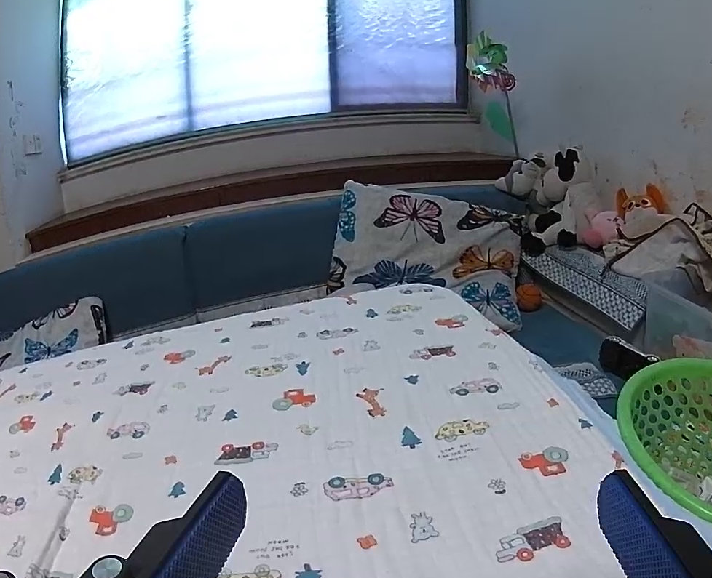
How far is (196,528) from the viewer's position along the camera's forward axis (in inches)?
3.24

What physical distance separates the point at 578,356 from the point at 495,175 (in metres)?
0.977

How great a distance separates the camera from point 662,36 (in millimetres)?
908

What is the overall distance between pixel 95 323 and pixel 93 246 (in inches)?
10.18

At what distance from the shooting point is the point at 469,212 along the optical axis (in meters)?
1.370

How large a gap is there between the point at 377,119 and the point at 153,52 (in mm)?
1151

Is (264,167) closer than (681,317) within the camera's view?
No

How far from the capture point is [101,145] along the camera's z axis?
185.5cm

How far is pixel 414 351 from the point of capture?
1.709 feet

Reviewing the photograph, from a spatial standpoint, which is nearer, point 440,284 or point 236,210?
point 440,284

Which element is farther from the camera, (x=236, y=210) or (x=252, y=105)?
(x=252, y=105)

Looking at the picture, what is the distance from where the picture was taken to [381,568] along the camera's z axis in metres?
0.248

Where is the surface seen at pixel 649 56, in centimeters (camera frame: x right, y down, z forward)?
(81.3, -73.0, 98.3)

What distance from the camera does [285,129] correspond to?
6.371 feet

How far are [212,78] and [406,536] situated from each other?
6.975 ft

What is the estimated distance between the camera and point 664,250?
948 mm

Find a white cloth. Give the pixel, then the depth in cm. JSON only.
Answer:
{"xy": [346, 438], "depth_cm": 38.2}

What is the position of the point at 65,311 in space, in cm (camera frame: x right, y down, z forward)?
(-93.7, 3.6, 121.9)
